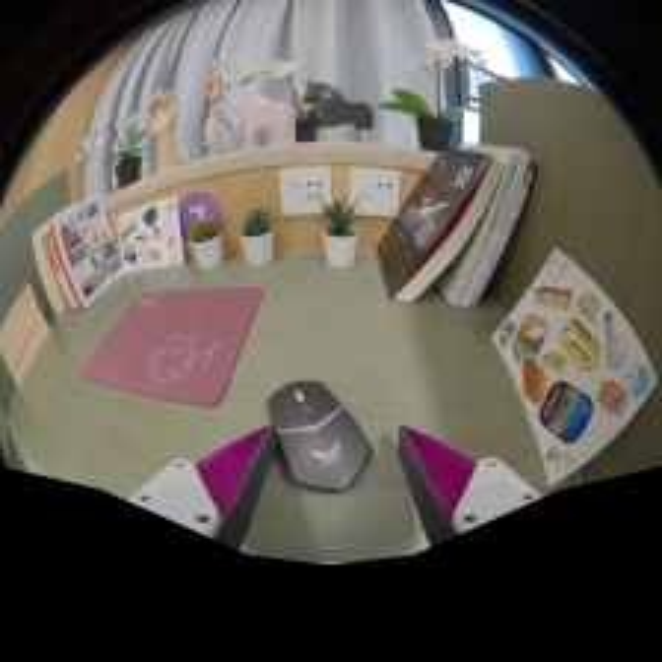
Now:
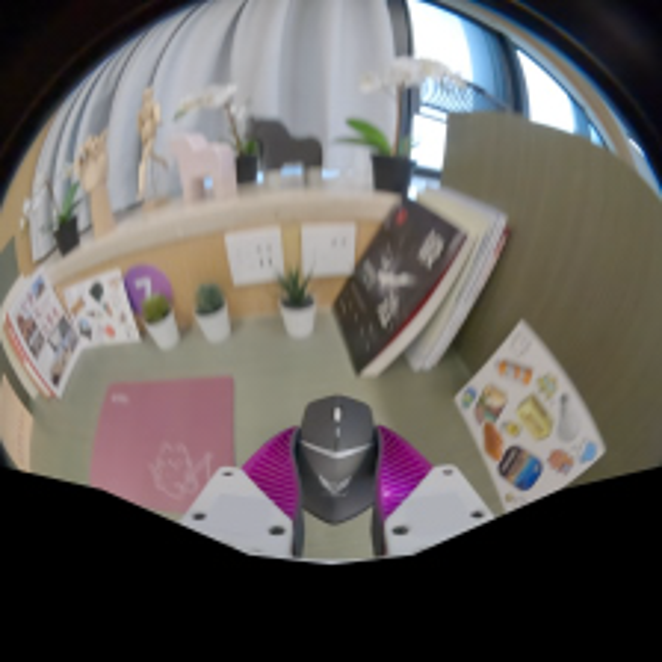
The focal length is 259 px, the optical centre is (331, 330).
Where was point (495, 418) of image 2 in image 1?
[535, 351]
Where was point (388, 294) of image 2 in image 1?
[426, 222]
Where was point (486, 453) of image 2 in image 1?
[526, 397]
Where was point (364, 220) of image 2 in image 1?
[409, 168]
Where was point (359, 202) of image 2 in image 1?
[404, 152]
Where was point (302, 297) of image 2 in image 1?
[345, 226]
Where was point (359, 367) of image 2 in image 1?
[393, 291]
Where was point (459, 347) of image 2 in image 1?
[497, 295]
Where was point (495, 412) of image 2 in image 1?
[535, 344]
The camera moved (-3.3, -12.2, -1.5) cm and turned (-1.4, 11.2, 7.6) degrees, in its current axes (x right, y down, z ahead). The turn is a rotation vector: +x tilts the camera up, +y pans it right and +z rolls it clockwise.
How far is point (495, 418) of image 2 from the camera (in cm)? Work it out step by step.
In image 1: (535, 351)
Lens distortion: too large to triangulate
Depth ≈ 26.9 cm
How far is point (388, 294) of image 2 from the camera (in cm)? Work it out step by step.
In image 1: (426, 222)
Lens distortion: too large to triangulate
Depth ≈ 35.3 cm
